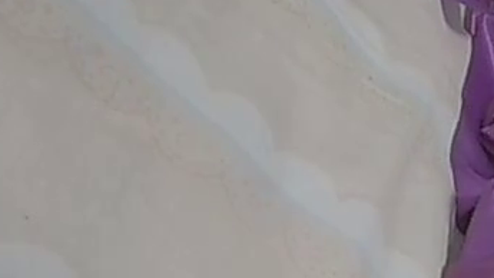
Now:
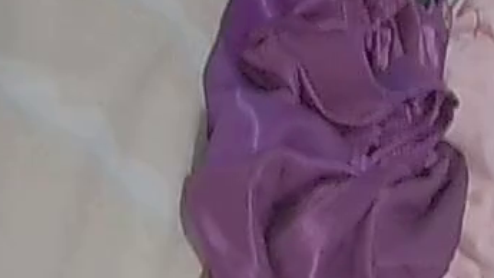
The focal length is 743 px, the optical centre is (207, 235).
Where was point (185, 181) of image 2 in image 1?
[442, 273]
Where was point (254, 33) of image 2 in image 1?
[493, 107]
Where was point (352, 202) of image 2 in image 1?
out of view
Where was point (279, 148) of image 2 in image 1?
out of view
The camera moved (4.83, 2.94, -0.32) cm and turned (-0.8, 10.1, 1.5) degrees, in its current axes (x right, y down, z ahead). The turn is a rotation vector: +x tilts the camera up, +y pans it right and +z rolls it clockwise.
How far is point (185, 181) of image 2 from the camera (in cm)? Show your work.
Match in image 1: (442, 273)
Lens distortion: too large to triangulate
Estimated depth ≈ 29.0 cm
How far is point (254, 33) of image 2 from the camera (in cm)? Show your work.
Match in image 1: (493, 107)
Lens distortion: too large to triangulate
Estimated depth ≈ 34.2 cm
